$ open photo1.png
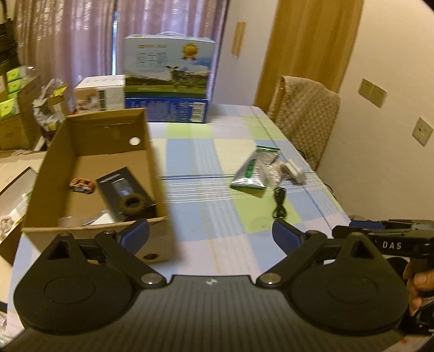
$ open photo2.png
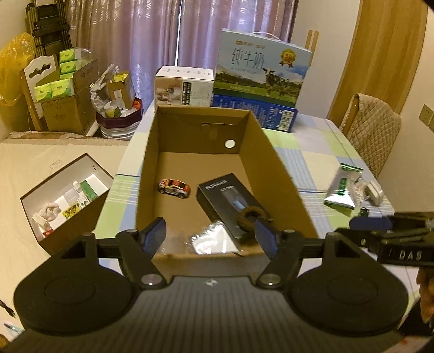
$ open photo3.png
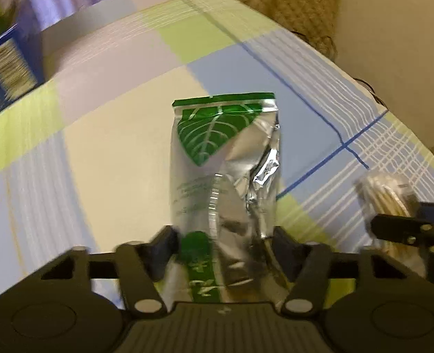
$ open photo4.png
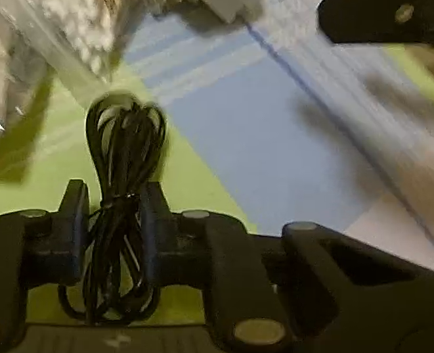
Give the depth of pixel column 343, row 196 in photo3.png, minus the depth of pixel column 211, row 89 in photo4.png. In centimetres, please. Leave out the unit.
-5.2

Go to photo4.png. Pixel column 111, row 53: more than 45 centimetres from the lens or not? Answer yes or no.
no

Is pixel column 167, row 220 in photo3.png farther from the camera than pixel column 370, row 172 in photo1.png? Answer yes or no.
no

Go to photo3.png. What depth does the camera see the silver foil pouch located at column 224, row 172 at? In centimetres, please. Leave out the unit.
13.8

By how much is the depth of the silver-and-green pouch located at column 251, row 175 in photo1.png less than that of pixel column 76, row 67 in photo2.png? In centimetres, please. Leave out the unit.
49.3

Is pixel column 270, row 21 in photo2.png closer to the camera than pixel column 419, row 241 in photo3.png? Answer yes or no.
no

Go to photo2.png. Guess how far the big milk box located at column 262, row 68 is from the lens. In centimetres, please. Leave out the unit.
52.3

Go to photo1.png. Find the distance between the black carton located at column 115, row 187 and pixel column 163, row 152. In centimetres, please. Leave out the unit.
20.9

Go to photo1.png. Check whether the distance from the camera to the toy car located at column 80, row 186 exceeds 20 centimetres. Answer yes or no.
yes

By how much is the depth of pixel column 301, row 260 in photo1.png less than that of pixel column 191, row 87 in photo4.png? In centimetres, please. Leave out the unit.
16.8

